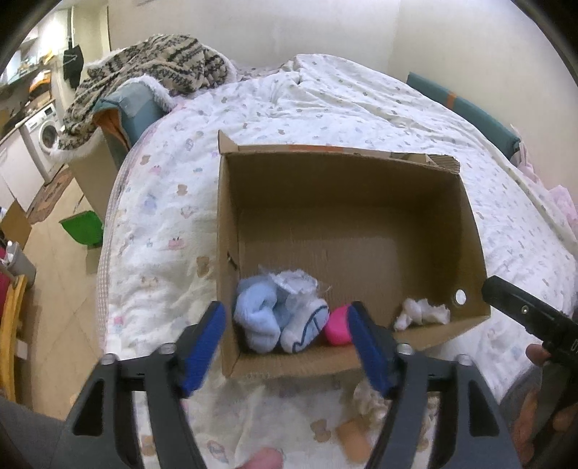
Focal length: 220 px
The point at (333, 168) and the point at (272, 232): which one is nearer to the camera?

the point at (333, 168)

Please report the distance between the lens and the point at (329, 398).

about 7.5 inches

Tell me how much more distant the point at (181, 86) is than the point at (456, 199).

about 10.8 inches

Find the distance between the point at (339, 356) and the camera.

about 6.8 inches

